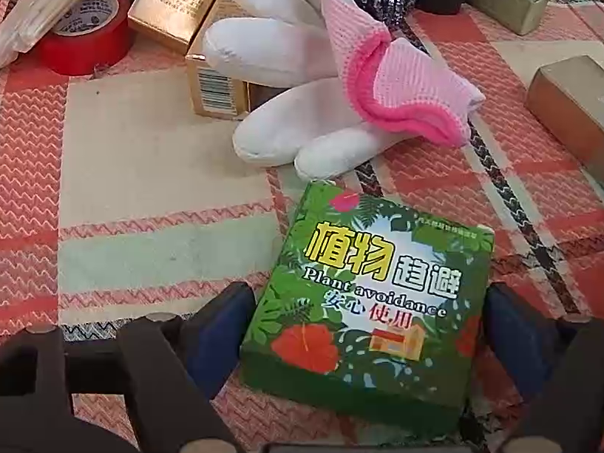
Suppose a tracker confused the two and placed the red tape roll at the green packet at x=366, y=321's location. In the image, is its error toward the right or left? Right
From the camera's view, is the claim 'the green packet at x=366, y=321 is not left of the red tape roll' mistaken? No
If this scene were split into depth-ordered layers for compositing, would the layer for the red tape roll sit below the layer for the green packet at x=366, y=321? Yes
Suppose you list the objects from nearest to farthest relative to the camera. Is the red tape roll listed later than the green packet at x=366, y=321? Yes
